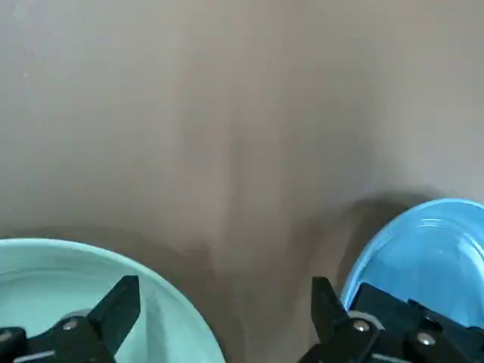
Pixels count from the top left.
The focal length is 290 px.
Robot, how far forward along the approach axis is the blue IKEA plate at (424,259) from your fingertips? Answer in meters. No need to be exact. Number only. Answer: 0.06
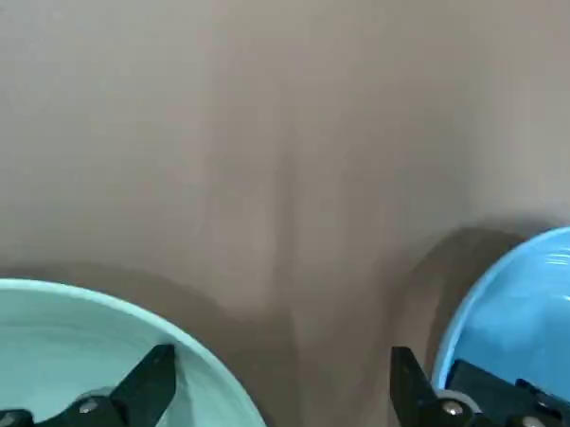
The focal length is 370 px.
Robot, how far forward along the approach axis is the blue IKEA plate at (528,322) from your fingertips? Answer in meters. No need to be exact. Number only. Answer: 0.05
